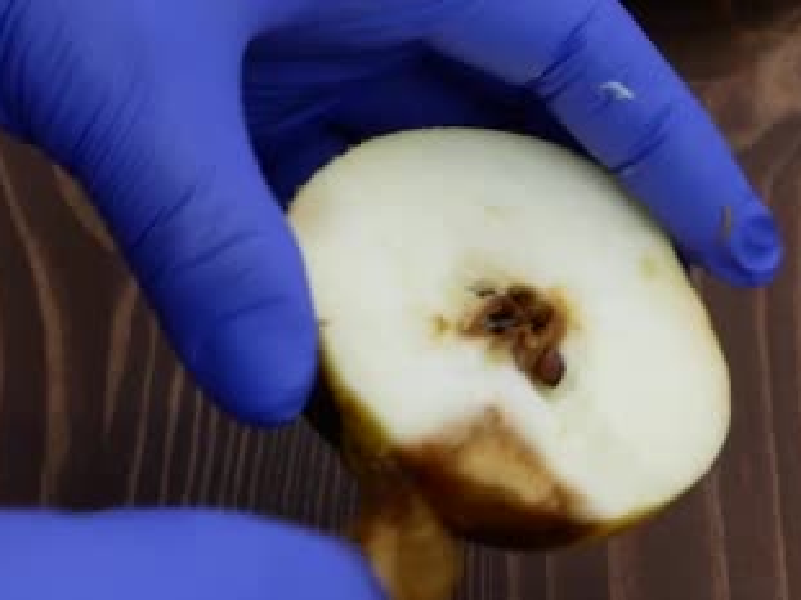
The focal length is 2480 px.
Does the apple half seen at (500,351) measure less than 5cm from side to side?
No.
